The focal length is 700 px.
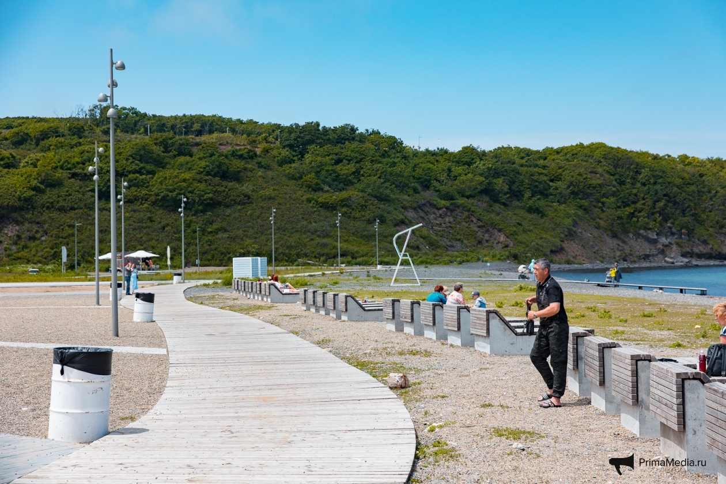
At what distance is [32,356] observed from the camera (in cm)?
1134

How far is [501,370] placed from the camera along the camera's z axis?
9.39 m

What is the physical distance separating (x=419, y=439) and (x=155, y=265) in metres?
67.3

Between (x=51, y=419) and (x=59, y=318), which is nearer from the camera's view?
(x=51, y=419)

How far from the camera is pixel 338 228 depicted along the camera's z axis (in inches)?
2972

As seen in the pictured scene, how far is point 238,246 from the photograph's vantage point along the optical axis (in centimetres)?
7675

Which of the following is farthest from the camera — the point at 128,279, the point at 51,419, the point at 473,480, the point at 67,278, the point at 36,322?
the point at 67,278

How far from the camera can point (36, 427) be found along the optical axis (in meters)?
6.63

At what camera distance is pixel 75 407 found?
5766 mm

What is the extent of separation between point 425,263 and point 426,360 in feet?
211

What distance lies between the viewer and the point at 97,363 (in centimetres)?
584

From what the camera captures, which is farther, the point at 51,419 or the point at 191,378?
the point at 191,378

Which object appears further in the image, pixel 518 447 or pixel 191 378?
pixel 191 378

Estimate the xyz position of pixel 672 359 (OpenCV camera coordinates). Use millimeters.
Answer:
(2929, 1109, 6613)

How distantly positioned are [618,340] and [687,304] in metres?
14.0

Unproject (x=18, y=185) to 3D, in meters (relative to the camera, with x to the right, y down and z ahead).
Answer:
(-39.20, -6.46, 79.62)

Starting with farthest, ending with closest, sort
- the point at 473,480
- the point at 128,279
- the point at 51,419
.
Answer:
the point at 128,279 > the point at 51,419 > the point at 473,480

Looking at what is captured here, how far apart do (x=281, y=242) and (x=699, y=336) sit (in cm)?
6835

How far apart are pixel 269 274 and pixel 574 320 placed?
39.8m

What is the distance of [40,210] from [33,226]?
301 cm

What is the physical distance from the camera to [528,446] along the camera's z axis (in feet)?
18.9

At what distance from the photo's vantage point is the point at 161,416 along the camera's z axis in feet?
21.7

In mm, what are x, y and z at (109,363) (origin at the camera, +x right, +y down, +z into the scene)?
(-2171, 1045, 5996)
